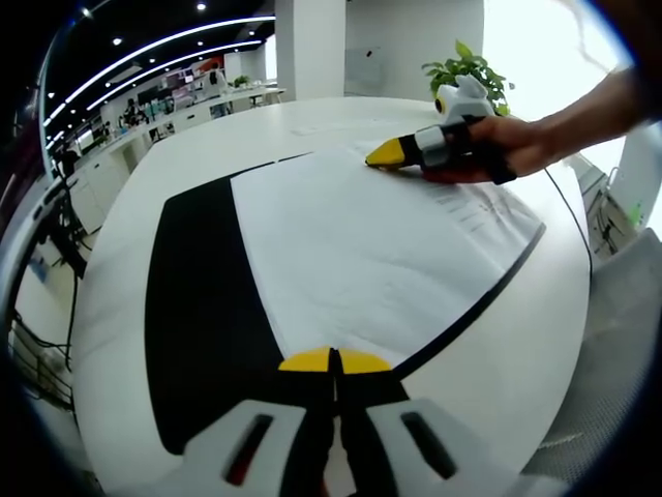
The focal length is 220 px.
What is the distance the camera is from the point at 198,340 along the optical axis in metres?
0.120

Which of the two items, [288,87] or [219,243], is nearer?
[219,243]

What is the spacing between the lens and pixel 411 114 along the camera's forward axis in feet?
2.168

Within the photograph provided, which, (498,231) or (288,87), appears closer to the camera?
(498,231)

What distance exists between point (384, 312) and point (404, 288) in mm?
25

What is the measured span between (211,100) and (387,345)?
3.015 m

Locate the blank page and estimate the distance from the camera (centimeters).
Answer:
(352, 250), 17.6 centimeters

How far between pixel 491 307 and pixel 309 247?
0.160m

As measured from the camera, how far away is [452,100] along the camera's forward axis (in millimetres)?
186

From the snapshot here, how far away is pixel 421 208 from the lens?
21.2 cm

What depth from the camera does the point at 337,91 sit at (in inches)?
94.81

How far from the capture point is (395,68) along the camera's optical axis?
2.079m

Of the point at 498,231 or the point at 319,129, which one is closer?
the point at 498,231

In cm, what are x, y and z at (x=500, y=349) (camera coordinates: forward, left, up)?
(11.2, -12.2, -7.4)

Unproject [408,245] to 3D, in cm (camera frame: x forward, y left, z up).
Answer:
(17.6, -6.3, 0.2)

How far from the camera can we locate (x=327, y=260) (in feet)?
0.555

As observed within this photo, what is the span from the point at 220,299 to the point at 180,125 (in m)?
2.258

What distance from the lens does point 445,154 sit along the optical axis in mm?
206
